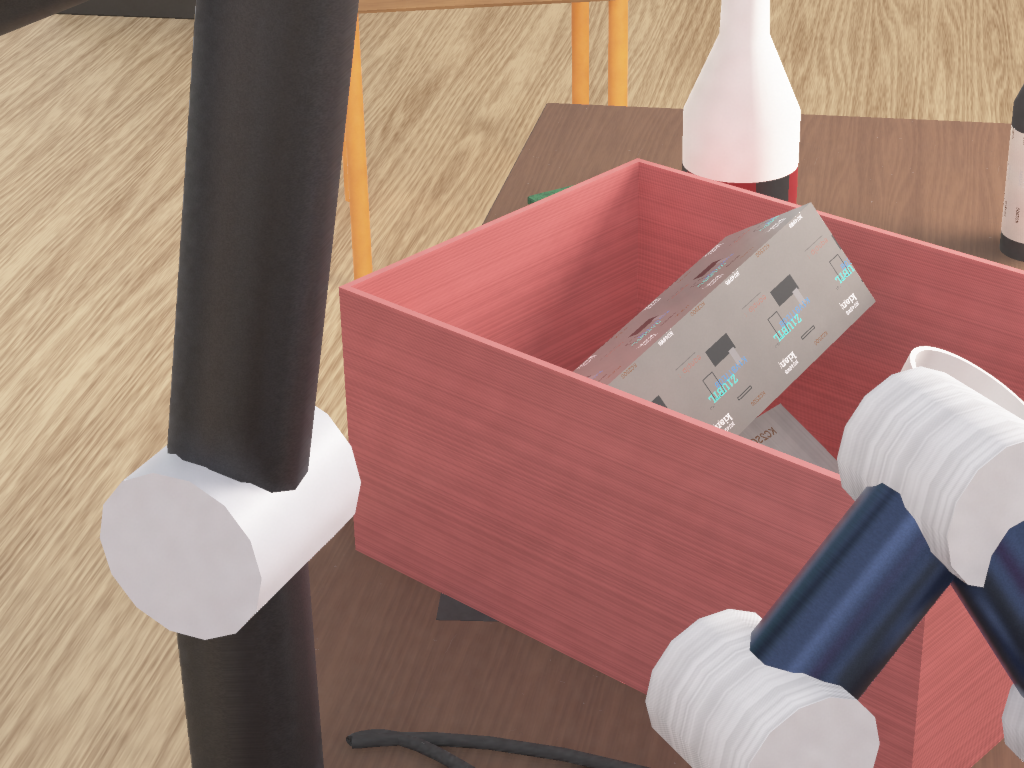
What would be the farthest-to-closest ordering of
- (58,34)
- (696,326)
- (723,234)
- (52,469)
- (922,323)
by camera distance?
(58,34)
(52,469)
(723,234)
(922,323)
(696,326)

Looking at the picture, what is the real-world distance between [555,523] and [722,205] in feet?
0.921

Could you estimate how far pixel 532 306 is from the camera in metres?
1.238

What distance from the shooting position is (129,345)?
2850 millimetres

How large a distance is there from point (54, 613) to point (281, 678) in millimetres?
1456

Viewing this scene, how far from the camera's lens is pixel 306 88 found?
28.17 inches

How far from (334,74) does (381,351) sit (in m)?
0.395

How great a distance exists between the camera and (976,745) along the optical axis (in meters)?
0.992

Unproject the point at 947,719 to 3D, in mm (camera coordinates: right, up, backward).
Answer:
(207, -159, -957)

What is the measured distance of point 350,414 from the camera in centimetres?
114.5

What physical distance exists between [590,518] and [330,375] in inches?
68.65

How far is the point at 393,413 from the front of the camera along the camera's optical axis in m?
1.118

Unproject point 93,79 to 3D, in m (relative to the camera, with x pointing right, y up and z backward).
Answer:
(-0.814, 0.592, -3.917)

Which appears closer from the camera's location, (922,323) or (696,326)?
(696,326)

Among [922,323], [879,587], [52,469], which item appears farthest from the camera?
[52,469]

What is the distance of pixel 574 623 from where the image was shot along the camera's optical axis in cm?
107.4

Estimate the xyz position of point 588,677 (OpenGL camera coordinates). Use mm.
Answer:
(41, -156, -1070)

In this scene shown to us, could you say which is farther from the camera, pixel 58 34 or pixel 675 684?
pixel 58 34

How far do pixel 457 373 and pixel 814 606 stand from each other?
0.386 meters

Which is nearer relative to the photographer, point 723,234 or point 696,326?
point 696,326

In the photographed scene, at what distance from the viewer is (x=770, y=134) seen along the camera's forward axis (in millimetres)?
1281

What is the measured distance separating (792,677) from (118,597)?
1654mm

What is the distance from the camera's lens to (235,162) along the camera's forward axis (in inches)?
28.63
